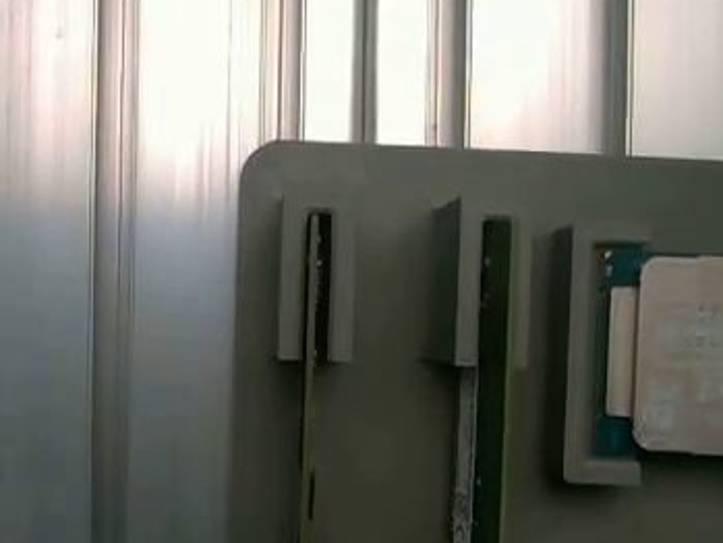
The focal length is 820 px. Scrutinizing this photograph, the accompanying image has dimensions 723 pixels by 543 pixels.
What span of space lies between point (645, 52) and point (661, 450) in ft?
0.314

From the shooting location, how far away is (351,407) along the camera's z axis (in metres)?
0.188

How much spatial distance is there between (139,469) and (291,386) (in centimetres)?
4.1

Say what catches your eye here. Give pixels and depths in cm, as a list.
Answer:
- grey holder (390, 444): 18.8 cm
- square silver processor (721, 355): 18.7 cm

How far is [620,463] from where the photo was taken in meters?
0.185

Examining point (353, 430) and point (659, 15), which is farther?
point (659, 15)

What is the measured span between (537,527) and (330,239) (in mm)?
84

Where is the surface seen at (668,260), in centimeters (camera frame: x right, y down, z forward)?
(6.6, -0.2, 18.6)

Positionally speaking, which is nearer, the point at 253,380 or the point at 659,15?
the point at 253,380

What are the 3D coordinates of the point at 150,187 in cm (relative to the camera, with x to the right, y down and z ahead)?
(-5.0, -2.0, 19.0)

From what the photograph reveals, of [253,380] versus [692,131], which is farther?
[692,131]

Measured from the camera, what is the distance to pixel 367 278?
7.51 inches

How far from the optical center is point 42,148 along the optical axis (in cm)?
18.7

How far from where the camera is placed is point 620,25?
0.692 ft

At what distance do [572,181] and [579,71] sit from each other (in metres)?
0.029

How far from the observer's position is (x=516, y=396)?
192mm

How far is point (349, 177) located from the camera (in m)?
0.193

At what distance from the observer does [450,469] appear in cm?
19.0
